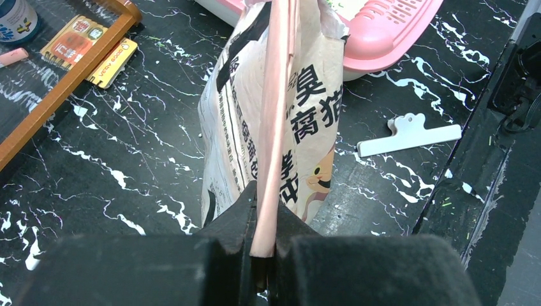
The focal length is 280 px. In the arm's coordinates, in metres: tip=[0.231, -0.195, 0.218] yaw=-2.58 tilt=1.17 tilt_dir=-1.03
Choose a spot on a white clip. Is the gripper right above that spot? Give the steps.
White clip: pixel (410, 136)
Where the gripper would land: (261, 188)
Offset right in the picture ~ 0.211 m
Offset up in the picture ~ 0.107 m
Picture right, in the arm's axes = (cos(yaw), sin(yaw)) = (cos(-2.58), sin(-2.58)) = (-0.846, -0.533)
Picture up, in the arm's axes = (-sin(yaw), cos(yaw)) = (0.533, -0.846)
Move = offset right * picture right + offset up * picture up = 0.211 * (-0.846, -0.533) + 0.107 * (0.533, -0.846) = (-0.121, -0.203) m
Target = tip + move = (0.231, -0.195) + (-0.121, -0.203) = (0.110, -0.398) m
Distance to move = sqrt((-0.121)**2 + (-0.203)**2) = 0.236 m
Lined up (within 0.02 m)? 0.236 >= 0.02, so no
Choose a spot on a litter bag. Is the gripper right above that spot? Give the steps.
Litter bag: pixel (231, 117)
Where the gripper would land: (261, 188)
Offset right in the picture ~ -0.017 m
Offset up in the picture ~ 0.046 m
Picture right, in the arm's axes = (cos(yaw), sin(yaw)) = (cos(-2.58), sin(-2.58)) = (-0.846, -0.533)
Picture up, in the arm's axes = (-sin(yaw), cos(yaw)) = (0.533, -0.846)
Move = offset right * picture right + offset up * picture up = -0.017 * (-0.846, -0.533) + 0.046 * (0.533, -0.846) = (0.039, -0.030) m
Target = tip + move = (0.231, -0.195) + (0.039, -0.030) = (0.270, -0.225) m
Distance to move = sqrt(0.039**2 + (-0.030)**2) = 0.049 m
Lined up (within 0.02 m)? 0.049 >= 0.02, so no
